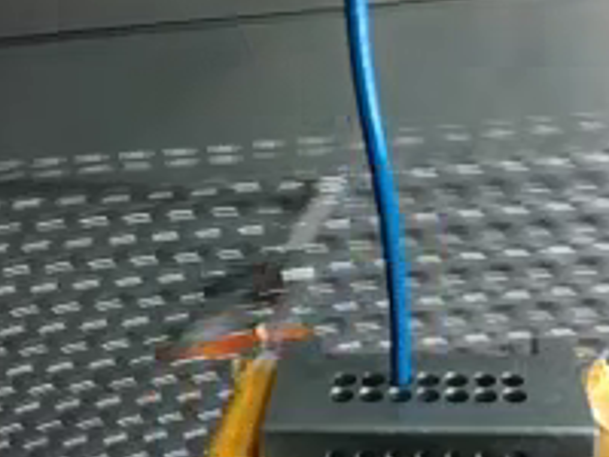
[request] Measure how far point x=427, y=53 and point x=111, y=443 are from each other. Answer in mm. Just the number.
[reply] 245
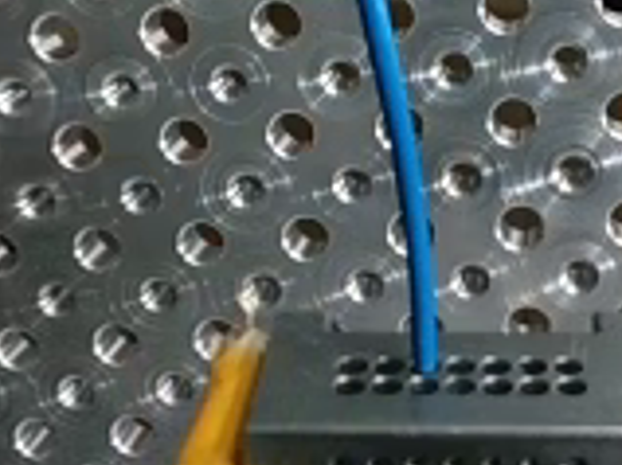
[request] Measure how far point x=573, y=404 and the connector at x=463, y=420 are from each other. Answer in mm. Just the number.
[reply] 10
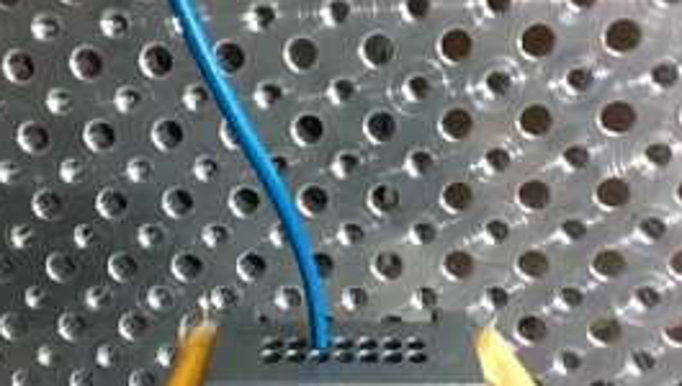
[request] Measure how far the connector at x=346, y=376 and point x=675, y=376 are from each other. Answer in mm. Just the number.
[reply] 149
